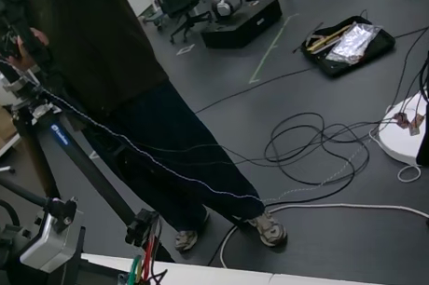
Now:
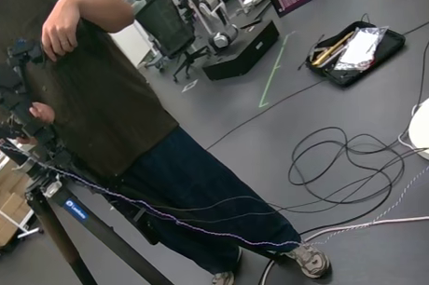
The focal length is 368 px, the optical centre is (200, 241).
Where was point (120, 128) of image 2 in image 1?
[112, 70]
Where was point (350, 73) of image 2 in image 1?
[339, 64]
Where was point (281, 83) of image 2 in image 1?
[274, 63]
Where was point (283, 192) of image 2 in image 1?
[256, 166]
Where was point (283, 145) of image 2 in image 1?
[264, 123]
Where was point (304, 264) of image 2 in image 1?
[263, 232]
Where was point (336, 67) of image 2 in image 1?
[328, 56]
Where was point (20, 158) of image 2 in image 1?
[12, 76]
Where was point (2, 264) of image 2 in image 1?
out of view
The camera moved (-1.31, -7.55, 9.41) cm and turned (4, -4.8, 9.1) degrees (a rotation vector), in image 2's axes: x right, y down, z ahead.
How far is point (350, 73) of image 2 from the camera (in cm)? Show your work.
In image 1: (339, 64)
Lens distortion: small
With the camera's turn undone = (339, 64) rotated by (-4, 4.8, -9.1) degrees = (342, 68)
Shift in x = 342 - 350 = -8 px, too small to triangulate
Depth by eye ~ 218.3 cm
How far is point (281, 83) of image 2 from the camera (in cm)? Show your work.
In image 1: (274, 63)
Lens distortion: small
With the camera's turn undone = (274, 63) rotated by (-4, 4.8, -9.1) degrees = (277, 79)
Shift in x = 277 - 281 = -4 px, too small to triangulate
Depth by eye ~ 278.8 cm
